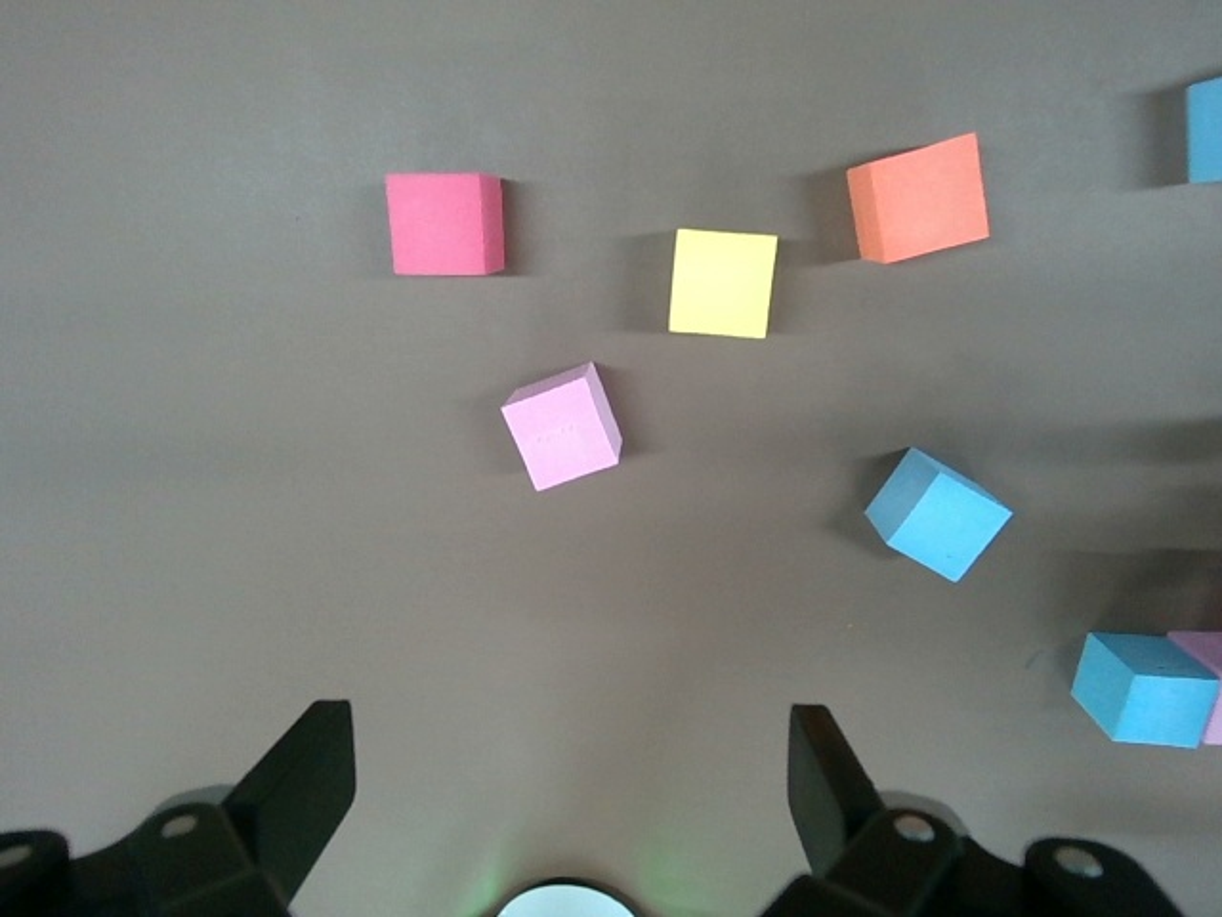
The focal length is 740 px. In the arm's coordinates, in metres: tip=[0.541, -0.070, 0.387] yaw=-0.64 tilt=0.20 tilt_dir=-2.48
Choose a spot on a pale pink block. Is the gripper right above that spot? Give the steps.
Pale pink block: at (562, 421)
Going straight down, the gripper lands at: (630, 401)
Error right in the picture ≈ -0.043 m
Error up in the picture ≈ -0.001 m
Picture right, in the arm's axes = (cos(yaw), sin(yaw)) = (cos(-0.64), sin(-0.64)) = (0.802, -0.597)
Picture up, in the arm's axes = (-sin(yaw), cos(yaw)) = (0.597, 0.802)
Move = error right * picture right + error up * picture up = -0.043 * (0.802, -0.597) + (-0.001) * (0.597, 0.802) = (-0.035, 0.025) m
New position = tip + move = (0.541, -0.070) + (-0.035, 0.025) = (0.506, -0.045) m
Distance to move = sqrt((-0.035)^2 + 0.025^2) = 0.043 m
Lined up (within 0.02 m)? 0.043 >= 0.02, so no
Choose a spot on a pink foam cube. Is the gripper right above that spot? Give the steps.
Pink foam cube: at (447, 214)
Going straight down, the gripper lands at: (630, 401)
Error right in the picture ≈ -0.108 m
Error up in the picture ≈ 0.129 m
Picture right, in the arm's axes = (cos(yaw), sin(yaw)) = (cos(-0.64), sin(-0.64)) = (0.802, -0.597)
Picture up, in the arm's axes = (-sin(yaw), cos(yaw)) = (0.597, 0.802)
Move = error right * picture right + error up * picture up = -0.108 * (0.802, -0.597) + 0.129 * (0.597, 0.802) = (-0.010, 0.168) m
New position = tip + move = (0.541, -0.070) + (-0.010, 0.168) = (0.531, 0.098) m
Distance to move = sqrt((-0.010)^2 + 0.168^2) = 0.168 m
Lined up (within 0.02 m)? 0.168 >= 0.02, so no
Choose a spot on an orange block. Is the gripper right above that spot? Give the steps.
Orange block: at (919, 201)
Going straight down, the gripper lands at: (630, 401)
Error right in the picture ≈ 0.176 m
Error up in the picture ≈ 0.131 m
Picture right, in the arm's axes = (cos(yaw), sin(yaw)) = (cos(-0.64), sin(-0.64)) = (0.802, -0.597)
Picture up, in the arm's axes = (-sin(yaw), cos(yaw)) = (0.597, 0.802)
Move = error right * picture right + error up * picture up = 0.176 * (0.802, -0.597) + 0.131 * (0.597, 0.802) = (0.219, 0.000) m
New position = tip + move = (0.541, -0.070) + (0.219, 0.000) = (0.760, -0.070) m
Distance to move = sqrt(0.219^2 + 0.000^2) = 0.219 m
Lined up (within 0.02 m)? 0.219 >= 0.02, so no
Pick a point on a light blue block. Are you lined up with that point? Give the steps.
Light blue block: at (930, 514)
Going straight down, the gripper lands at: (630, 401)
Error right in the picture ≈ 0.203 m
Error up in the picture ≈ -0.068 m
Picture right, in the arm's axes = (cos(yaw), sin(yaw)) = (cos(-0.64), sin(-0.64)) = (0.802, -0.597)
Picture up, in the arm's axes = (-sin(yaw), cos(yaw)) = (0.597, 0.802)
Move = error right * picture right + error up * picture up = 0.203 * (0.802, -0.597) + (-0.068) * (0.597, 0.802) = (0.122, -0.176) m
New position = tip + move = (0.541, -0.070) + (0.122, -0.176) = (0.663, -0.246) m
Distance to move = sqrt(0.122^2 + (-0.176)^2) = 0.214 m
Lined up (within 0.02 m)? 0.214 >= 0.02, so no
